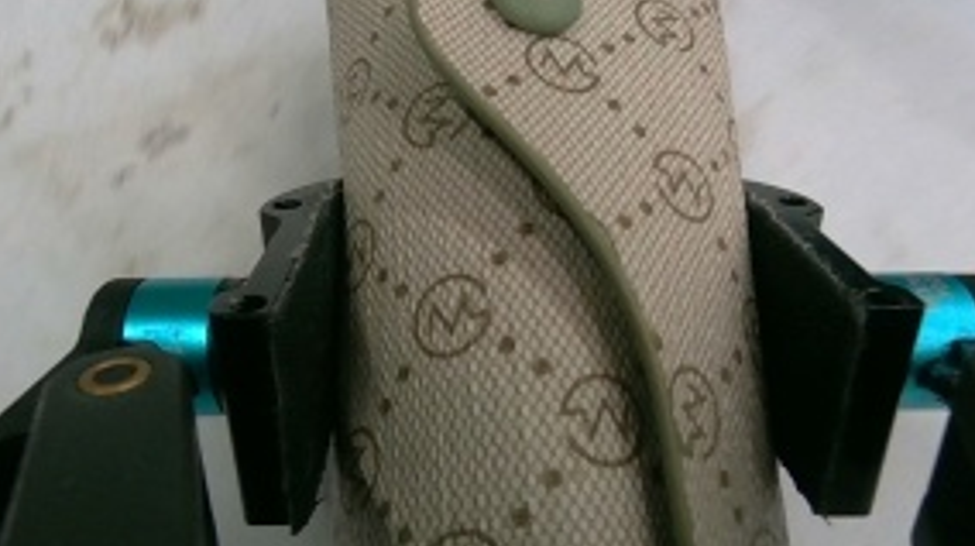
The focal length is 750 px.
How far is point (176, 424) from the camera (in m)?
0.062
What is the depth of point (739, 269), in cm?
8.4
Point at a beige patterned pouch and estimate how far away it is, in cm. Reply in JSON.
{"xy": [557, 509], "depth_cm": 6.9}
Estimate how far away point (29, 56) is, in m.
0.145
